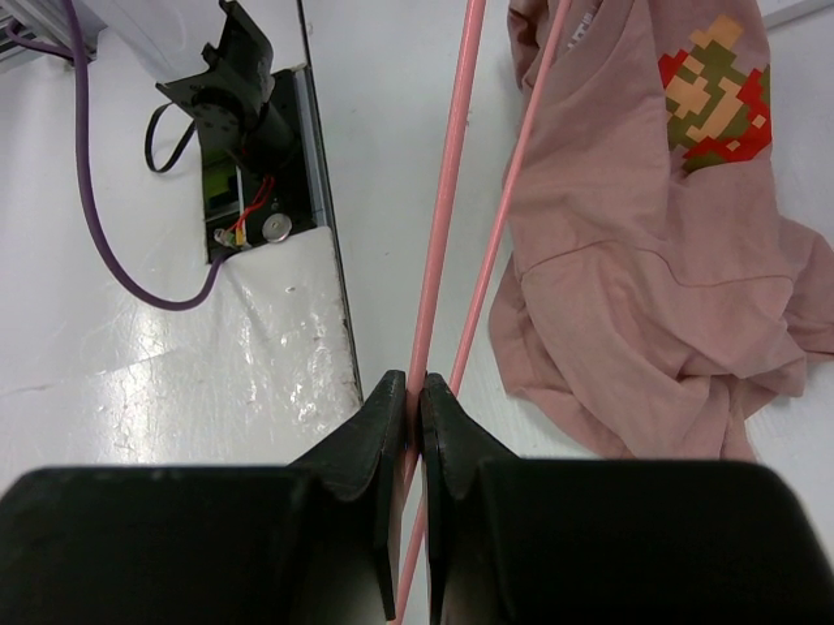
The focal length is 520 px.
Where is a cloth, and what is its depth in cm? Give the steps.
Location: (661, 305)
Edges: (511, 229), (809, 229)
Size in the image = 809 − 511 = 298 px
True size ≈ 19.3 cm
Depth = focal length × true size / size in the image = 520 × 19.3 / 298 = 33.7 cm
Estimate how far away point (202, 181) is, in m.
0.533
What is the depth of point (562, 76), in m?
0.336
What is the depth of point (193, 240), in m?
0.513
